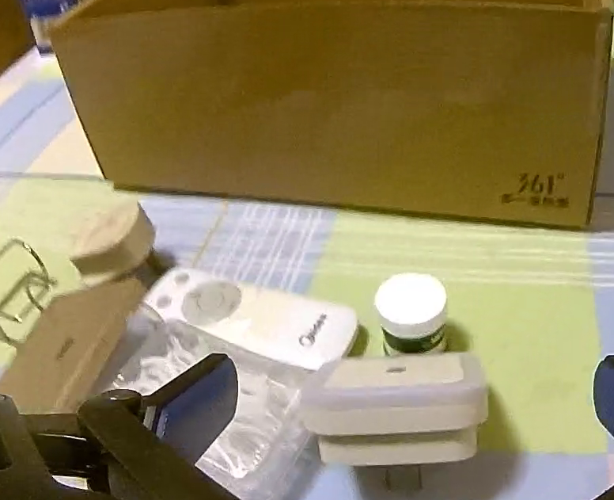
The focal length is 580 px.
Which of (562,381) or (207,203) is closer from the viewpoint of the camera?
(562,381)

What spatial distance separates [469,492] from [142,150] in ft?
0.944

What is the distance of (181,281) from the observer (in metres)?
0.311

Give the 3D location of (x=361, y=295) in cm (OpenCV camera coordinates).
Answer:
(2.8, 2.3, 29.9)

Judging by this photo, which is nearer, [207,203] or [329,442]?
[329,442]

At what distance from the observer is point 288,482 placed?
22.7 cm

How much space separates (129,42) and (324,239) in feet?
0.533

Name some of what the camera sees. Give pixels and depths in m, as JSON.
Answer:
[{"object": "open cardboard box", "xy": [339, 100], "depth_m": 0.296}, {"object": "white plug adapter", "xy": [399, 405], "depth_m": 0.185}]

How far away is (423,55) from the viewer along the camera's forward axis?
0.260 meters

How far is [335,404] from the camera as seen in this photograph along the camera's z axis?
0.189 meters

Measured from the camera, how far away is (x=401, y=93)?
27.9 cm

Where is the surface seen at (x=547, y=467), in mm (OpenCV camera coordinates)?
(90, 86, 205)

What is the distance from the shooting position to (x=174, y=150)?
0.368 m

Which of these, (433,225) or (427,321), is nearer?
(427,321)

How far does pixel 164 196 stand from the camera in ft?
1.317

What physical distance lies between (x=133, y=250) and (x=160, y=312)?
0.137 feet

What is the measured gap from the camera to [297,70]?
0.292m

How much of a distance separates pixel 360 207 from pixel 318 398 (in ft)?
0.590
